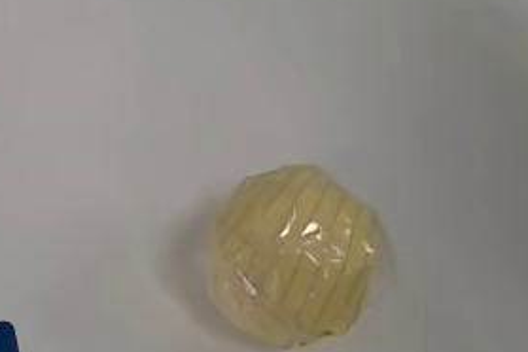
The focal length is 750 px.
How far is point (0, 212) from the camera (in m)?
0.30
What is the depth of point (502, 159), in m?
0.40
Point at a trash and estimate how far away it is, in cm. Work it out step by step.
Position in the image: (299, 256)
Endpoints: (236, 329), (344, 190)
Size in the image = sqrt((344 - 236)**2 + (329 - 190)**2) = 176 px
True size ~ 6.6 cm
Distance = focal length * true size / size in the image = 750 * 6.6 / 176 = 28.1 cm
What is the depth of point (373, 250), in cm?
27.7
